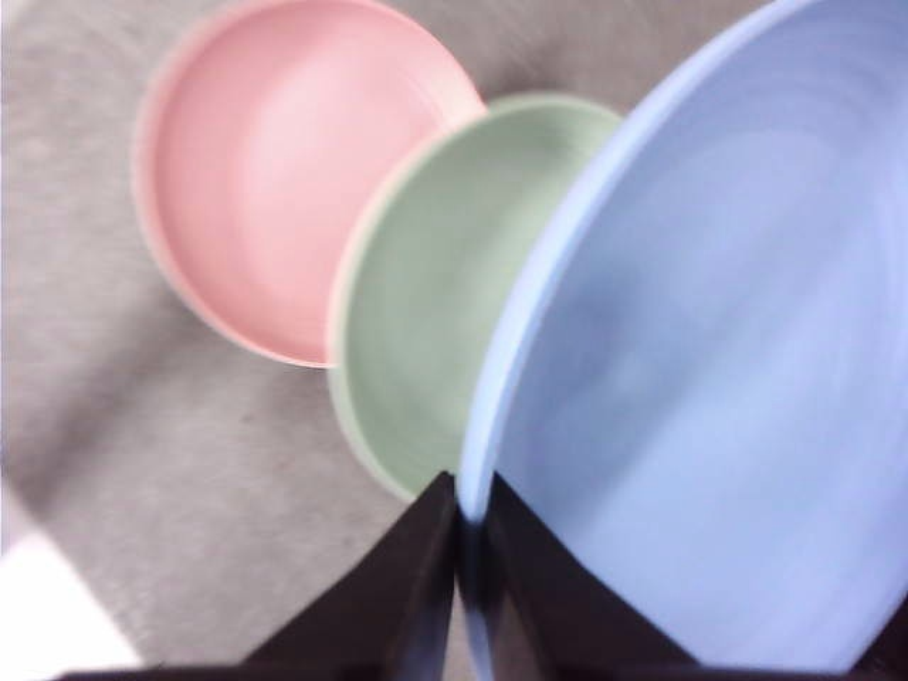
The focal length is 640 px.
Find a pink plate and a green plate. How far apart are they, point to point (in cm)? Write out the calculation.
Pink plate: at (288, 107), depth: about 36.6 cm
Green plate: at (449, 234), depth: about 27.7 cm
Offset in the image plane: about 12.8 cm
Depth offset = 36.6 - 27.7 = 8.9 cm
Distance = sqrt(offset in the image plane^2 + depth offset^2) = sqrt(12.8^2 + 8.9^2) = 15.6 cm
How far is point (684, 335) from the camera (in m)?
0.180
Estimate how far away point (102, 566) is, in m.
0.425
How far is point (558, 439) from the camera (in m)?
0.169
